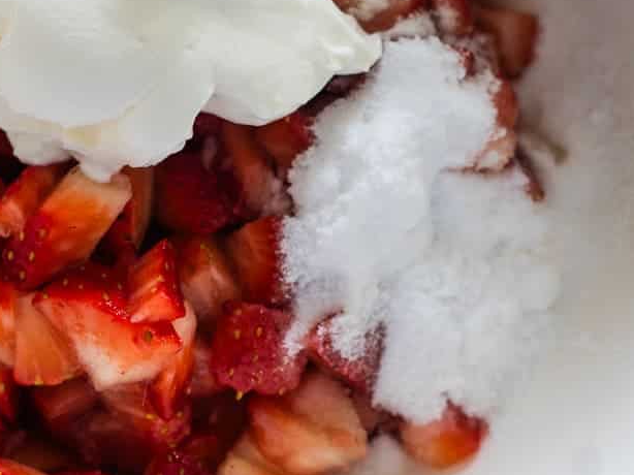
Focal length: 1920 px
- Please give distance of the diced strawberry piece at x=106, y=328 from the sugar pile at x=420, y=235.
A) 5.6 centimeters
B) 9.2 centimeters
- A) 5.6 centimeters
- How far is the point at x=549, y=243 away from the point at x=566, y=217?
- 0.6 centimeters
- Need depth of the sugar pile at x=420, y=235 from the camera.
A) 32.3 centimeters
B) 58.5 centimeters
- A) 32.3 centimeters
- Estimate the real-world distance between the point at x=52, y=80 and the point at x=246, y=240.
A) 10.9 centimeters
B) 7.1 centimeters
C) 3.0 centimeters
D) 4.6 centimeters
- D) 4.6 centimeters
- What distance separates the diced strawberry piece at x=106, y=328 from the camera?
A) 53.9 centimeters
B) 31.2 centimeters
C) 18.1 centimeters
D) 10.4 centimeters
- B) 31.2 centimeters
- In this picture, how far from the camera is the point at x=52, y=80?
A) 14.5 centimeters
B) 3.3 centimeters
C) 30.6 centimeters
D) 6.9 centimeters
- C) 30.6 centimeters
